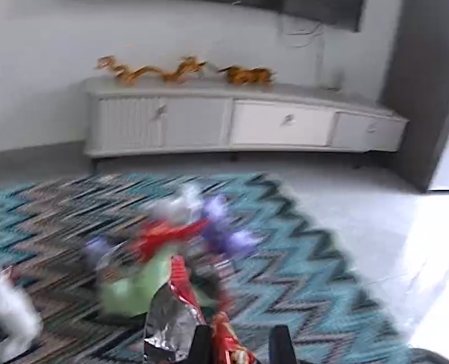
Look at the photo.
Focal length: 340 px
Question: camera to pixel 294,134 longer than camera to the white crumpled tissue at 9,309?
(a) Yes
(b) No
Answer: (a)

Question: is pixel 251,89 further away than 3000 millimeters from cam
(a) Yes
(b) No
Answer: (b)

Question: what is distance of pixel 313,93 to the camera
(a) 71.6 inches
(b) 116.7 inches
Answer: (a)

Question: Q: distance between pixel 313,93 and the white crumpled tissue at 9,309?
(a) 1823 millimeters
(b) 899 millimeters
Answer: (a)

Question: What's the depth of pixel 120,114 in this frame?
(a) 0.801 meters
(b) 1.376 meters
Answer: (b)

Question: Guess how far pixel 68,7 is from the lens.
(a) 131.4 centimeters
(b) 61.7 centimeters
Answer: (a)

